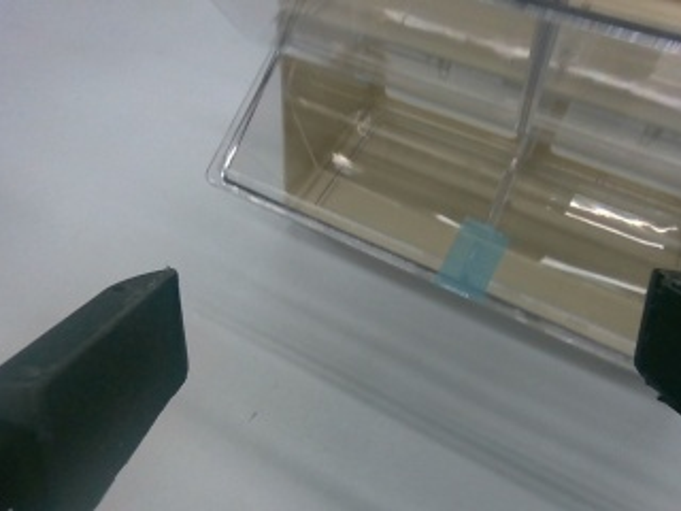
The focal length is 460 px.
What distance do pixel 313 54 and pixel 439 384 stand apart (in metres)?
0.184

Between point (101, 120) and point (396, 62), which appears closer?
point (396, 62)

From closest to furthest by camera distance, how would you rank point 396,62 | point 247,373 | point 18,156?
point 396,62, point 247,373, point 18,156

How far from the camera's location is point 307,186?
1.019 ft

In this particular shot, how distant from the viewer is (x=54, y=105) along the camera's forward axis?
0.391 m

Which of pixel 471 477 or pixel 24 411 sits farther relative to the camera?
pixel 471 477

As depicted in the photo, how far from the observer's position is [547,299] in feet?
0.878

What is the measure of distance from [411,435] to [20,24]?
1.677 feet

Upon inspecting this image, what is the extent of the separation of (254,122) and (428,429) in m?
0.180

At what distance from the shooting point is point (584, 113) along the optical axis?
0.187 m

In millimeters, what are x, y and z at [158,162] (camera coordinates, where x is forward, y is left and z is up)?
(351, 135, 69)

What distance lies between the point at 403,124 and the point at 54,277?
259 mm

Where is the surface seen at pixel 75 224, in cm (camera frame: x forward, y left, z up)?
(32.4, 18.0, 2.1)

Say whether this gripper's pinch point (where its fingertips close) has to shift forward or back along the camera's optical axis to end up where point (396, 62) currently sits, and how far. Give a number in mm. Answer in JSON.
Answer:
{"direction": "forward", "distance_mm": 99}

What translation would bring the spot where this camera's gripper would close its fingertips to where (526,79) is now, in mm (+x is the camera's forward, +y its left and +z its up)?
(81, -65, 81)

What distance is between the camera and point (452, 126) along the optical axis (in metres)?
0.342

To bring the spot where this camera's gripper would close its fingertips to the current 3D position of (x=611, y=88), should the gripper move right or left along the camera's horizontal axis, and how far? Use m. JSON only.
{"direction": "right", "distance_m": 0.096}

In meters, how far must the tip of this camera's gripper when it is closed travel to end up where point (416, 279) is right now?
0.178

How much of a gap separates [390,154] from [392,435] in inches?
7.52

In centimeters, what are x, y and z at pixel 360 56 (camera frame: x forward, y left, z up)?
(21.8, -1.0, 9.4)

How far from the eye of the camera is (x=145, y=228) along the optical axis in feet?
1.048

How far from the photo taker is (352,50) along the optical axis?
0.217 metres

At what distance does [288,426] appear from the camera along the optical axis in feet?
0.805

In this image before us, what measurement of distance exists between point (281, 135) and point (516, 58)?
0.413ft

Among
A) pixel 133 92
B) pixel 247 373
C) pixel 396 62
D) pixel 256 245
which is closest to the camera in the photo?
pixel 396 62

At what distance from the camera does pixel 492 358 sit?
10.14 inches
